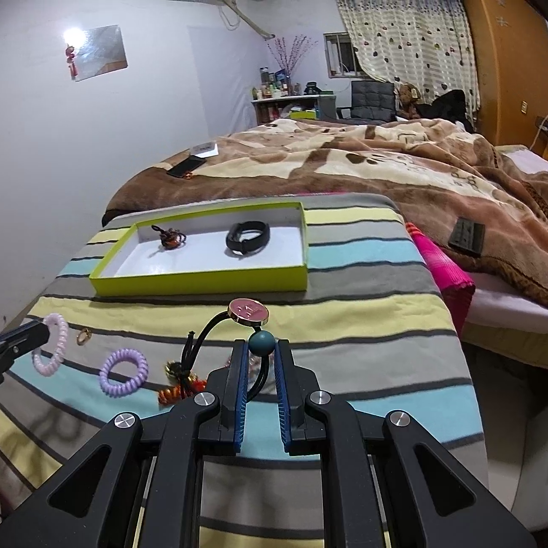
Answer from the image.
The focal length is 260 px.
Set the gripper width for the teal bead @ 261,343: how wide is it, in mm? 12 millimeters
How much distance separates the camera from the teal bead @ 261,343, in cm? 11.7 centimeters
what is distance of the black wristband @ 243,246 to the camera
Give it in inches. 12.5 inches
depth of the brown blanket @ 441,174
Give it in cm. 62.9 centimeters
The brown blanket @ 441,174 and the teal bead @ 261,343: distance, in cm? 87.0 centimeters
